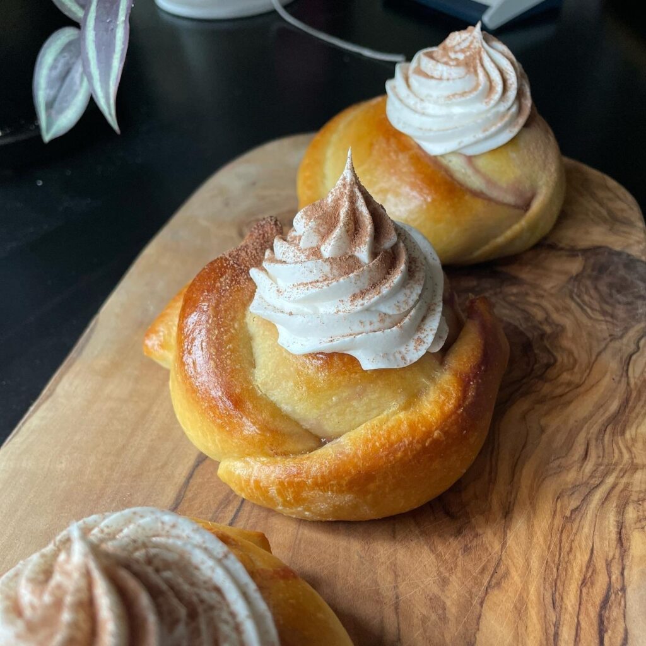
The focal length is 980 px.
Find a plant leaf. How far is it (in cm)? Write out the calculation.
Pixel: (60, 84)
Edges: (55, 137), (64, 27)
Apparent size = sqrt((64 - 55)**2 + (137 - 27)**2) = 110 px
Physical size ~ 4.5 cm
Distance from the camera = focal length * physical size / apparent size = 980 * 4.5 / 110 = 40.1 cm
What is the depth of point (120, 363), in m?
0.49
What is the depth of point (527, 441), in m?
0.45
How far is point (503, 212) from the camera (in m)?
0.50
